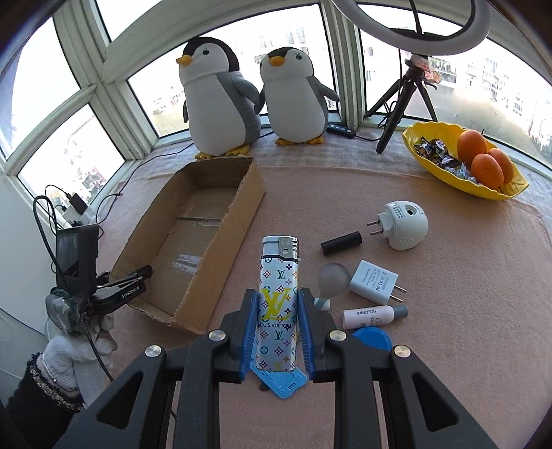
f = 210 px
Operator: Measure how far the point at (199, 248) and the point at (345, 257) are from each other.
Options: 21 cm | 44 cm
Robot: 21 cm
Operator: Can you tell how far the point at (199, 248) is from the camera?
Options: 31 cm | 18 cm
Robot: 31 cm
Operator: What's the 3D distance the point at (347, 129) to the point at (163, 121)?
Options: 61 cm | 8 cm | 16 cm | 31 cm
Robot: 61 cm
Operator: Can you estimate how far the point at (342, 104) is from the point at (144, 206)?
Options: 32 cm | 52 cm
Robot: 52 cm
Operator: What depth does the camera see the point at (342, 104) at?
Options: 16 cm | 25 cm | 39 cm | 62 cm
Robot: 39 cm
